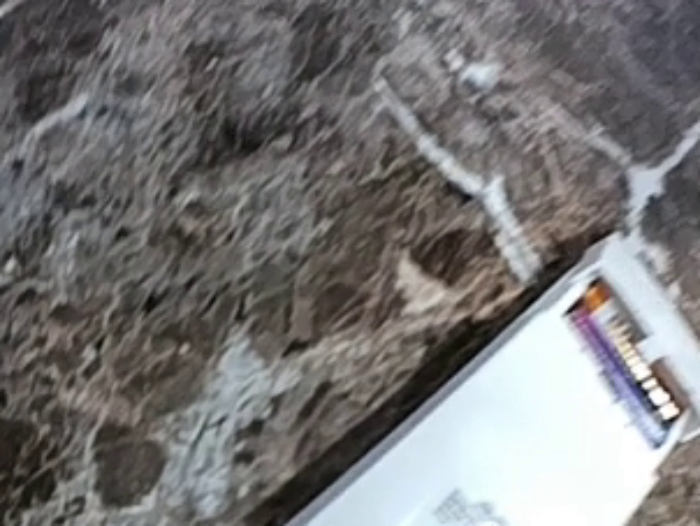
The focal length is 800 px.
Query: the spot at pixel (416,40) vs the spot at pixel (689,75), which is further away
Result: the spot at pixel (689,75)
Query: Given the spot at pixel (487,232) and the spot at pixel (290,272), return the one farther from the camera.
Result: the spot at pixel (487,232)
Query: What depth would a depth sensor at the camera report for the spot at pixel (337,126)?
Result: around 8.2 inches
Query: Is the spot at pixel (330,191) less than 18 inches from the camera? True or false?
Result: true
Query: I'd like the distance from the camera to the spot at pixel (290,96).
Result: around 8.1 inches
